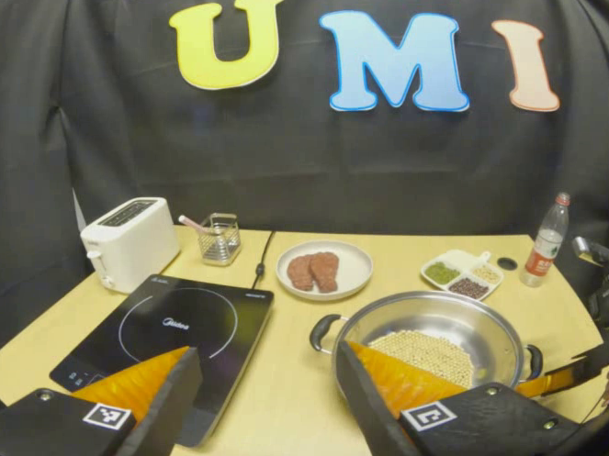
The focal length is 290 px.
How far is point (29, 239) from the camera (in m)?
0.760
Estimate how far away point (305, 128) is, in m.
0.745
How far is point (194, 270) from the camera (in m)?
0.699
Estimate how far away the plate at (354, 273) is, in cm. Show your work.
Actual span ≈ 22.1 cm
Edge pixels: (276, 270), (372, 270)
Span in pixels = 372 − 276 = 96 px
Distance = focal length × actual span / span in pixels = 290 × 22.1 / 96 = 66.8 cm
